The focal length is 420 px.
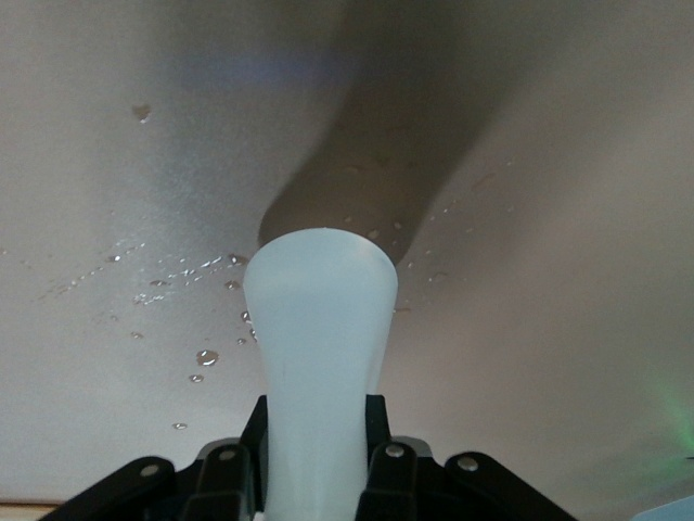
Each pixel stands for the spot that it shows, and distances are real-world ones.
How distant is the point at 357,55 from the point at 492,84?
5.0 cm

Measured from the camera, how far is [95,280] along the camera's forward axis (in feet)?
0.663

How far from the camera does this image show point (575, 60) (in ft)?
0.481

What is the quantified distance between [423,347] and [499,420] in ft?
0.501

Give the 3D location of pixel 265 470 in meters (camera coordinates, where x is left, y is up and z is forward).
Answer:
(0.026, -0.064, 0.129)

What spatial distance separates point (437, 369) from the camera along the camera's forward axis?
292 mm

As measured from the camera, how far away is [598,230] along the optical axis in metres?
0.208

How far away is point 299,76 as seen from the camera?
0.143m

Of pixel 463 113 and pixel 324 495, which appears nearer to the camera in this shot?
pixel 324 495

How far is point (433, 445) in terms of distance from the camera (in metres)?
0.394

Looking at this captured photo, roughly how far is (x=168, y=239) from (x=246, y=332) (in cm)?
7.8

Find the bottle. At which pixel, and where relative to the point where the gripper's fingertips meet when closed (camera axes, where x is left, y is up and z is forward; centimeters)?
(320, 326), offset (0.0, 3.7, -1.1)

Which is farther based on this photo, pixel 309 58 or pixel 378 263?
pixel 378 263

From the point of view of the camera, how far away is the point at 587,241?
213 mm

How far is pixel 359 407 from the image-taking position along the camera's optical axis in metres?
0.141

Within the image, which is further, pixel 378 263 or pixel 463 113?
pixel 378 263

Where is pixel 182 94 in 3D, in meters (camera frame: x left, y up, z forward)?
(0.057, 0.057, 0.143)

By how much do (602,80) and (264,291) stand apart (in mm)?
151
